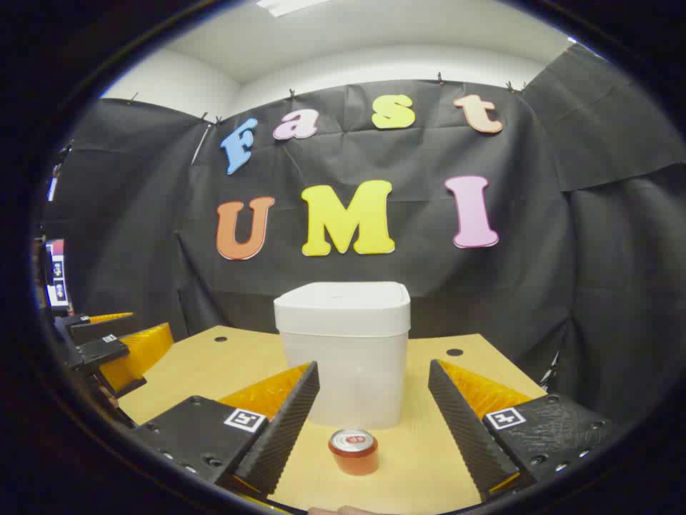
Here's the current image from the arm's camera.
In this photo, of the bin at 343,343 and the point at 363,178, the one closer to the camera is the bin at 343,343.
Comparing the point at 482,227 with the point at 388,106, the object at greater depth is the point at 388,106.
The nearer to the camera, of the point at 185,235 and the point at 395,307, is the point at 395,307.
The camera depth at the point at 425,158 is 75.5 centimetres.
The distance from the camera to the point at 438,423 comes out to 30.0 centimetres.
